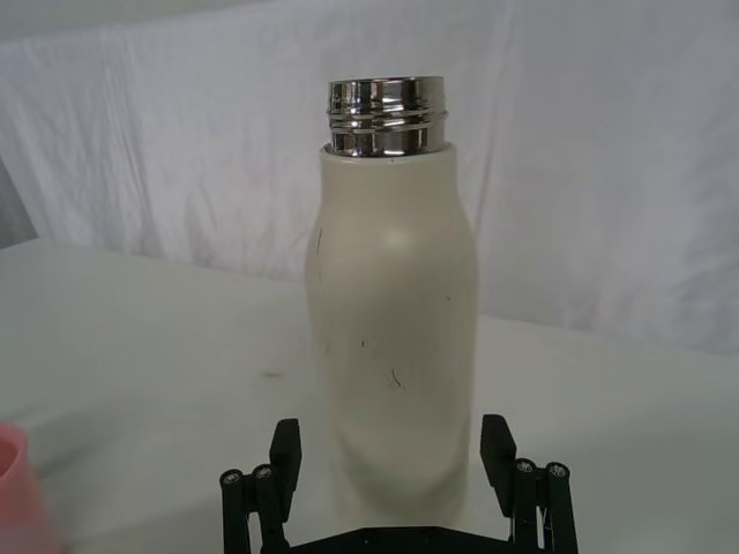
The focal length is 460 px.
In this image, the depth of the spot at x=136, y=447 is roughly 12.5 inches.
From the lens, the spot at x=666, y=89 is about 14.8 inches away.
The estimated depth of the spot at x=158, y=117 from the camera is 24.4 inches.
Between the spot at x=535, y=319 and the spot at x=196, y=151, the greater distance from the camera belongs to the spot at x=196, y=151.
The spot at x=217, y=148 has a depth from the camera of 23.6 inches.
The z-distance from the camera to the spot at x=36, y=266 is 25.6 inches.
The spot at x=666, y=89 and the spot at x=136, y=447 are 19.6 inches apart.
